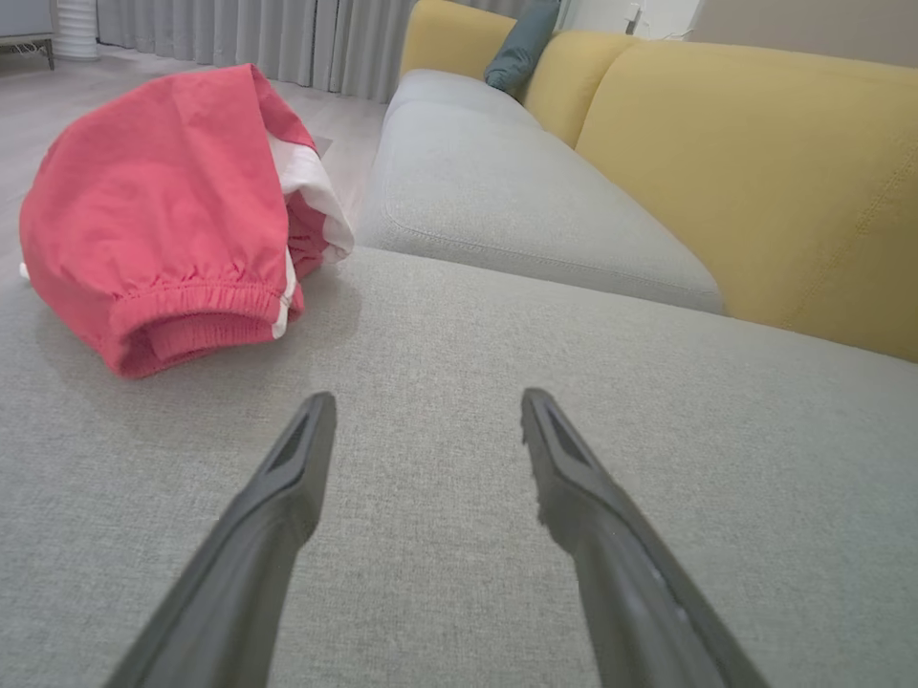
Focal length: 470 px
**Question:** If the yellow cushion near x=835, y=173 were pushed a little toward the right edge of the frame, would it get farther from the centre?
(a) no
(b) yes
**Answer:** (b)

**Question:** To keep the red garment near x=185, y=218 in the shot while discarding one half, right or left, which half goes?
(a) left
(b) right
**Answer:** (b)

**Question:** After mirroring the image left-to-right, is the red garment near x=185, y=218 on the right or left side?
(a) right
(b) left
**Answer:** (a)

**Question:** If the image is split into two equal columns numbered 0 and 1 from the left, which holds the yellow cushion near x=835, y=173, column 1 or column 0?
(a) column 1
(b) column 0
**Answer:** (a)

